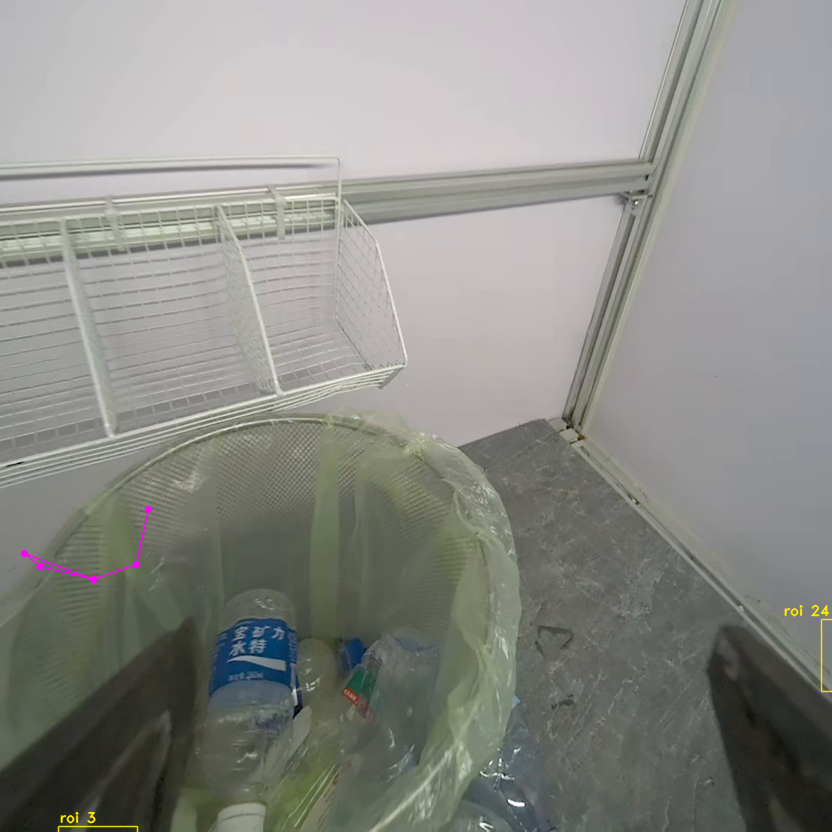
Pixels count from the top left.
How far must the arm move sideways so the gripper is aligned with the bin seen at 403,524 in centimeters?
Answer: Relative to the jaws, the side-to-side position of the bin seen at 403,524 is 2.6 cm to the left.
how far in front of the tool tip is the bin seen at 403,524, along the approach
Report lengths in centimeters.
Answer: Looking down the gripper's axis, the fingertips are behind the bin seen at 403,524 by 24.9 cm.
